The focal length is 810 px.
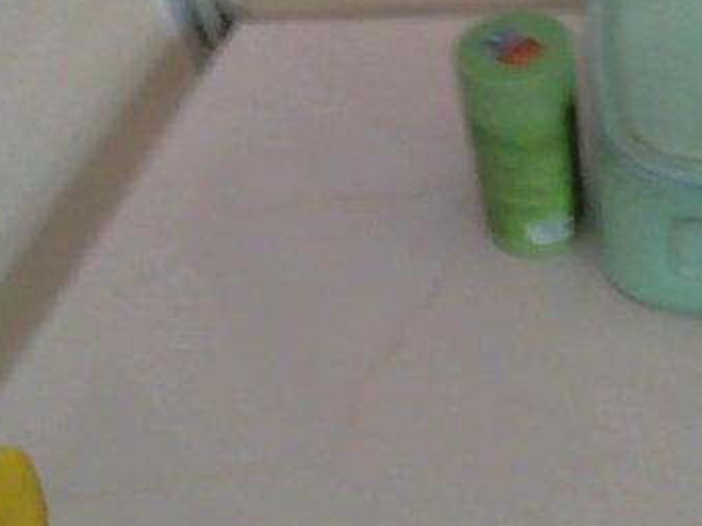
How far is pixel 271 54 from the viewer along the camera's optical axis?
55.3cm

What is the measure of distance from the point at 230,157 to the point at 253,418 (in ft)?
0.601

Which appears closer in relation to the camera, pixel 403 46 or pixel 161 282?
pixel 161 282

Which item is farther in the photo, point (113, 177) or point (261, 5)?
point (261, 5)

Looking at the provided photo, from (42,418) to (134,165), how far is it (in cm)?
21.4

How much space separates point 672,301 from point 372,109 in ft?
0.733

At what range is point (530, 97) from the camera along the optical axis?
0.312m

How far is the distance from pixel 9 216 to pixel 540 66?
321 millimetres

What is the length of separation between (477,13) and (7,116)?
1.009 ft

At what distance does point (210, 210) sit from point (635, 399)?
0.254m

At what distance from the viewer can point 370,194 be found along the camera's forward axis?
438 millimetres

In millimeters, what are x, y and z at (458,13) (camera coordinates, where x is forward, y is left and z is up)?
(553, -76, 176)

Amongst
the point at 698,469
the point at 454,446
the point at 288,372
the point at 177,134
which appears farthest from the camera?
the point at 177,134

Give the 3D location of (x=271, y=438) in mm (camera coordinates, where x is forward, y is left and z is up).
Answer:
(357, 33, -74)

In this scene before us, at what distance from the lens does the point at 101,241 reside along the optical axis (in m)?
0.469

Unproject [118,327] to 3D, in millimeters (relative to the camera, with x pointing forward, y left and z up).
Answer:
(423, 116, -31)

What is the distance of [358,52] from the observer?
52.9cm

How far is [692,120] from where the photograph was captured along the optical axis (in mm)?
289

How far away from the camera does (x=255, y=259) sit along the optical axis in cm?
42.8

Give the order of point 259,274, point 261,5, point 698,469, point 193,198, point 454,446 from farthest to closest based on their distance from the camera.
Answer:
1. point 261,5
2. point 193,198
3. point 259,274
4. point 454,446
5. point 698,469

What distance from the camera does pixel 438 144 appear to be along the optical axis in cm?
44.9

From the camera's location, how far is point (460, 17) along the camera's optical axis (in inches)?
21.01

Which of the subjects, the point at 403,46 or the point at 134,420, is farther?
the point at 403,46
